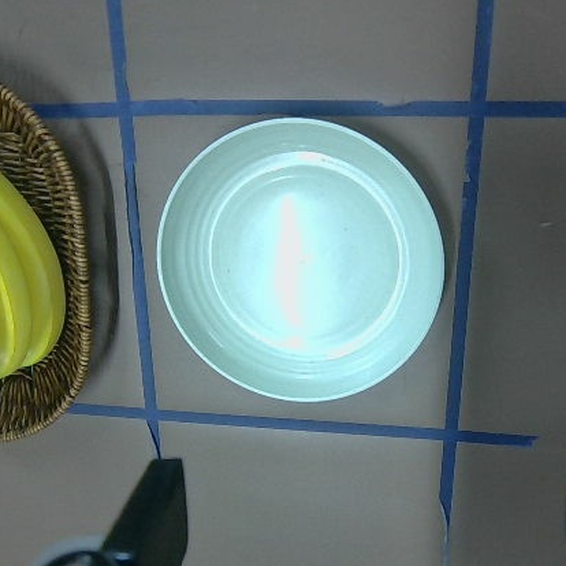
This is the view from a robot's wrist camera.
> Let me know whether the plate located at (301, 248) exceeds 10 inches in width. (Y/N)
N
> How far off is the plate located at (301, 248) from whoever took this picture? Round it. Don't use digits.
eighteen inches
